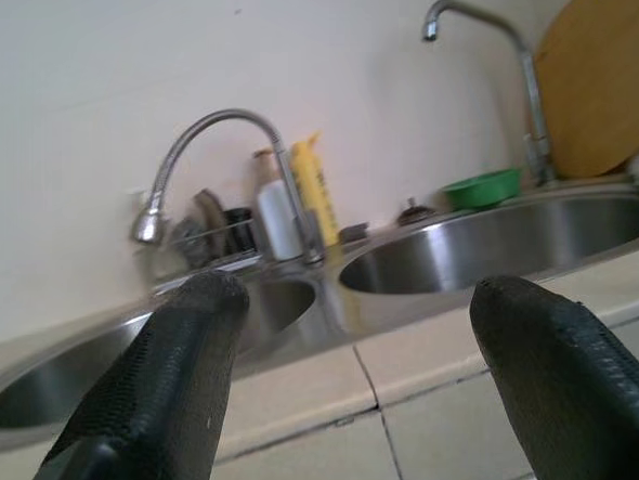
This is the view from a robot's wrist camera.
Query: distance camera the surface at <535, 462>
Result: 7.6 cm.
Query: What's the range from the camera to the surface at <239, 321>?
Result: 10.0 cm.
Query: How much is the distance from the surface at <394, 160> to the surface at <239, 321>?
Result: 76.2 cm.
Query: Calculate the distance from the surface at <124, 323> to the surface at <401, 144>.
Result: 56.5 cm.
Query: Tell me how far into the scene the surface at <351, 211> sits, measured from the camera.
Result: 82.7 cm.
